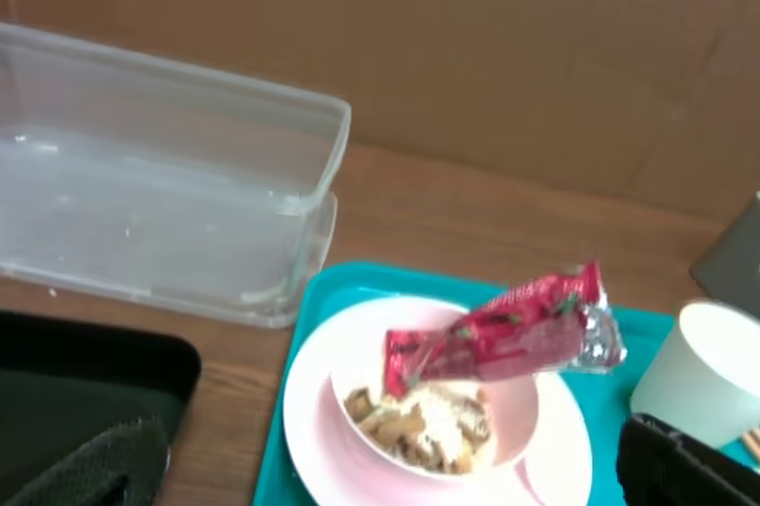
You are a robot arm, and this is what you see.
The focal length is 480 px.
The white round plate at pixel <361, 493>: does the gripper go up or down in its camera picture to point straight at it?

Down

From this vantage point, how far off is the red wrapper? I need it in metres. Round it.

~0.24 m

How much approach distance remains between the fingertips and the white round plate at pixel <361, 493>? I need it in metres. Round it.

~0.10 m

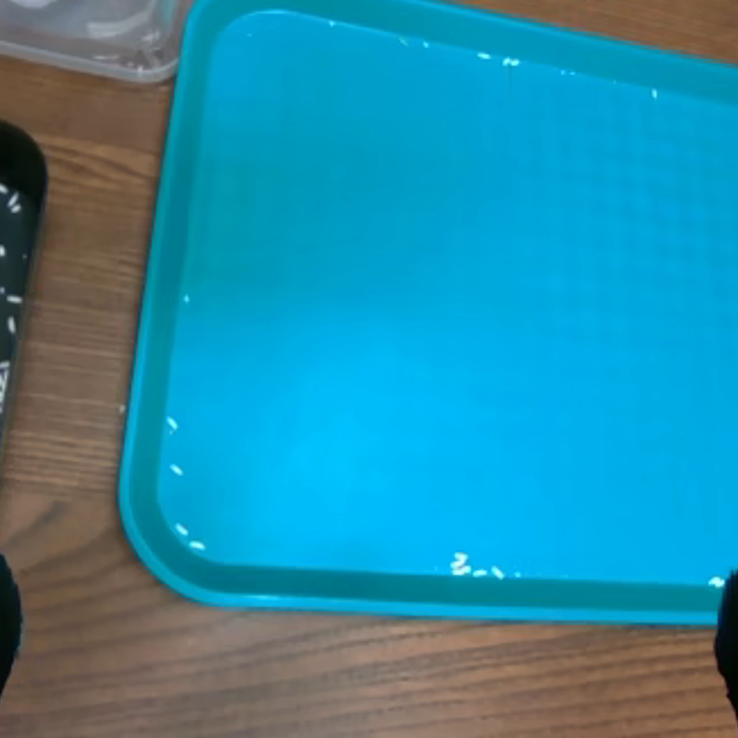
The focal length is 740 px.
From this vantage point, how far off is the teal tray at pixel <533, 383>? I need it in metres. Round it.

~0.36 m

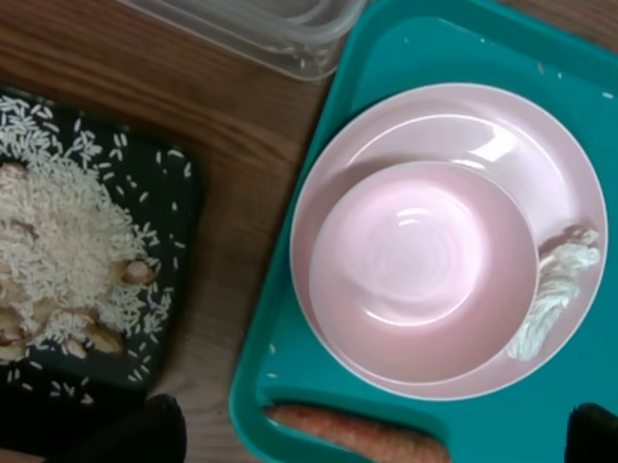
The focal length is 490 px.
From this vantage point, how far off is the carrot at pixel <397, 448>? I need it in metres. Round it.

~0.30 m

